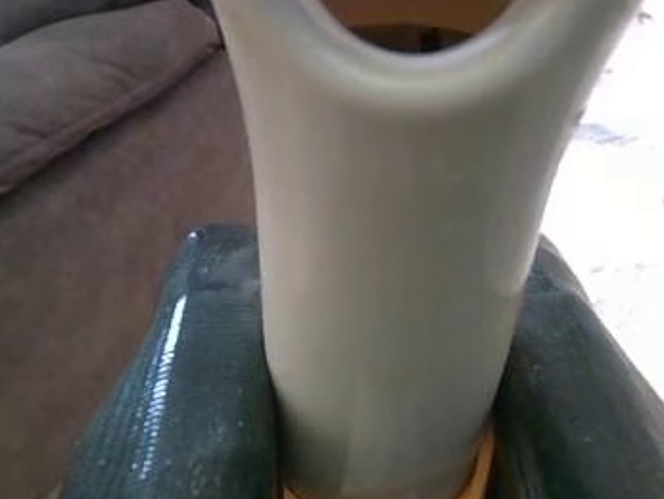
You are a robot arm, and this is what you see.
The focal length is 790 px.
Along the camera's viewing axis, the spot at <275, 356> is 64 millimeters out.
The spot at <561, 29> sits 68 millimeters from the camera.
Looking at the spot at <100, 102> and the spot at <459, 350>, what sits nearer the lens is the spot at <459, 350>.
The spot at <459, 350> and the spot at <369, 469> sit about 14 millimeters from each other.
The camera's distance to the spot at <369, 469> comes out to 67 millimeters.
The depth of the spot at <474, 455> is 69 millimeters.
